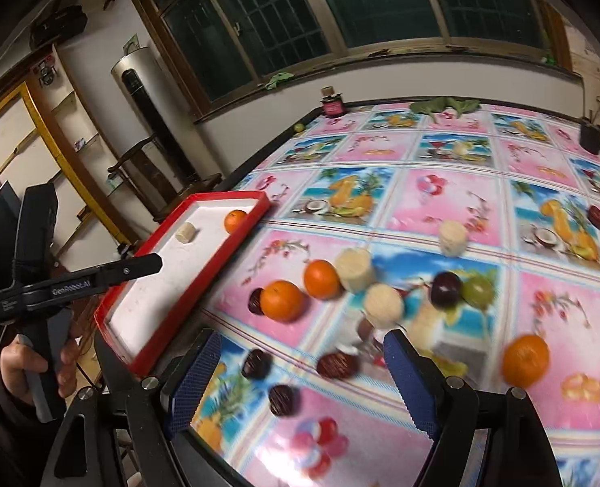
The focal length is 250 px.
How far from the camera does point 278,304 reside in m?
0.202

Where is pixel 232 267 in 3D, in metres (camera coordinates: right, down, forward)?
(-0.085, 0.030, 0.305)

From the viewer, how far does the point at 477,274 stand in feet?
0.571

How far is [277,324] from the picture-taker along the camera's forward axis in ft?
0.715

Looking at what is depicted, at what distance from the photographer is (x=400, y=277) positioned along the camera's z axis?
20.6 centimetres

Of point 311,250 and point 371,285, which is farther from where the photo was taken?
point 311,250

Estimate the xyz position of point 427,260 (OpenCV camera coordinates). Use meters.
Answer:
(0.117, 0.014, 0.207)

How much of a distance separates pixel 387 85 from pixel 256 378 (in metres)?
1.444

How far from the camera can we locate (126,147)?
1.570 m

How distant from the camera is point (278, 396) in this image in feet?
0.502

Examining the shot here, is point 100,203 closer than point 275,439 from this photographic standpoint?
No

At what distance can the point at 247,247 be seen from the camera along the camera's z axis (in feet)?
1.063

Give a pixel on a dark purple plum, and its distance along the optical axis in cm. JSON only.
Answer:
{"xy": [447, 289], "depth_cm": 15.8}

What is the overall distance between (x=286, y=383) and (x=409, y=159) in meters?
0.342

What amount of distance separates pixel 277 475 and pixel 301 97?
1.693 meters

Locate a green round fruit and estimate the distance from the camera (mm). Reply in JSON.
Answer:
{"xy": [478, 291], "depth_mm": 148}

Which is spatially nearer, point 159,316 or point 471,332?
point 471,332

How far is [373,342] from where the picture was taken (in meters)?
0.173

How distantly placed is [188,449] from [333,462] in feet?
0.417

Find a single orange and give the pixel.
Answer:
[525, 361]
